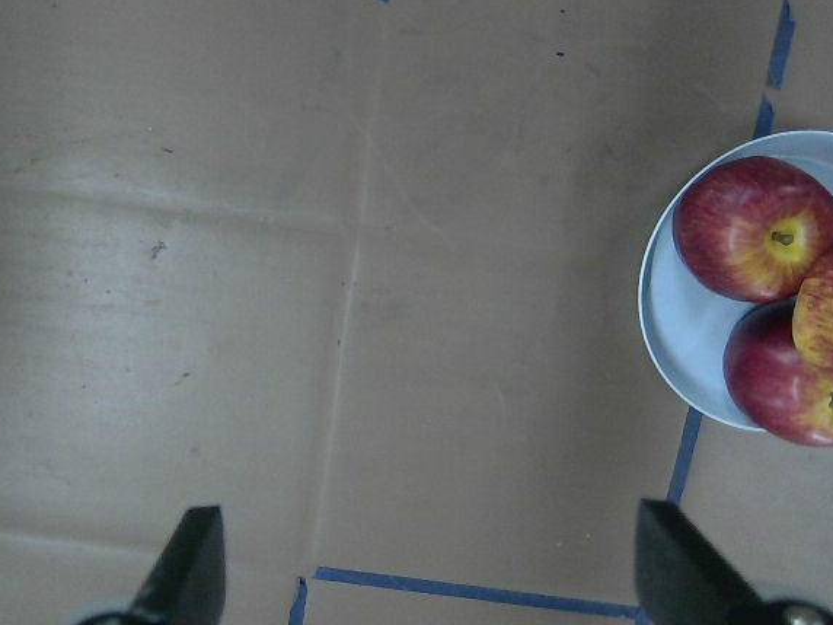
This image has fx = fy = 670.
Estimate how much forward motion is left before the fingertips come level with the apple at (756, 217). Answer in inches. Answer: The apple at (756, 217) is 7.3 inches ahead.
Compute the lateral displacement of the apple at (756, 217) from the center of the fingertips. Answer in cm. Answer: 17.9 centimeters to the right, approximately.
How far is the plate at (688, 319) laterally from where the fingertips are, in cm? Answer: Around 18.1 centimeters to the right.
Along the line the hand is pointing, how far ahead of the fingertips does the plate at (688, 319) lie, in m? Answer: Close to 0.260 meters.
